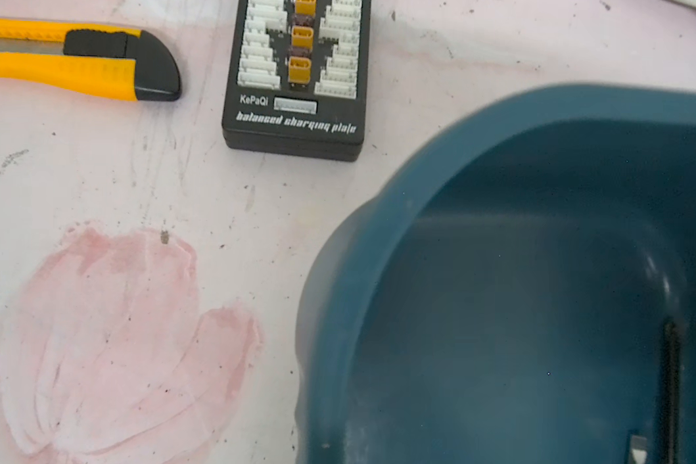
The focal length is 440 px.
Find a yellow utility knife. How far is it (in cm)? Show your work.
Pixel: (105, 61)
Opposite edges: (11, 78), (18, 20)
Apparent size = sqrt((18 - 11)^2 + (78 - 20)^2) = 58 px
Real size ≈ 2.9 cm
Distance = focal length * real size / apparent size = 440 * 2.9 / 58 = 22.0 cm
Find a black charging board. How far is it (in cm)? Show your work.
Pixel: (280, 116)
Opposite edges: (237, 12), (369, 26)
Apparent size = sqrt((369 - 237)^2 + (26 - 12)^2) = 133 px
Real size ≈ 6.6 cm
Distance = focal length * real size / apparent size = 440 * 6.6 / 133 = 21.8 cm
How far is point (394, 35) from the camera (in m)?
0.241
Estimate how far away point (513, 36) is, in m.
0.244
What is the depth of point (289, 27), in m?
0.227
